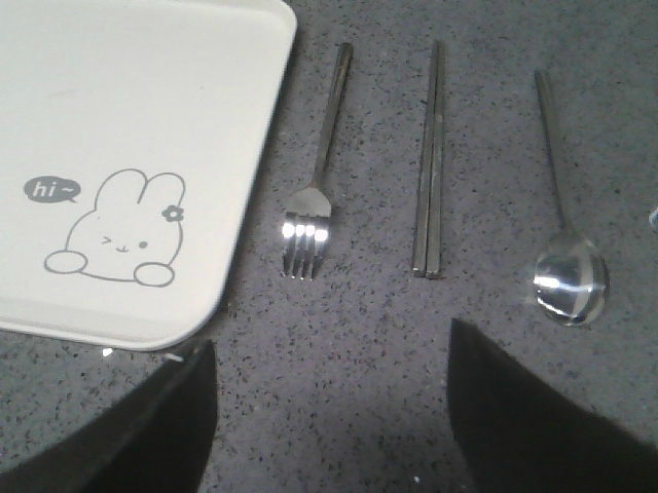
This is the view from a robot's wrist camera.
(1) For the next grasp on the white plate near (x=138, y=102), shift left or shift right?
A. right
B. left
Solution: B.
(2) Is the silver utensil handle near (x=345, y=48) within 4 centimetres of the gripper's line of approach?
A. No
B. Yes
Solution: A.
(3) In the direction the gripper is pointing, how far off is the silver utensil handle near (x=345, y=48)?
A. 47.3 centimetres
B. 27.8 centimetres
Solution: B.
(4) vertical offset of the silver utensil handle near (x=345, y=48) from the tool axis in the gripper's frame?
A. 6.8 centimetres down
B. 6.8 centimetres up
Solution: B.
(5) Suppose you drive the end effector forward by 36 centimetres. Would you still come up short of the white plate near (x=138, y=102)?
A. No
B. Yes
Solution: A.
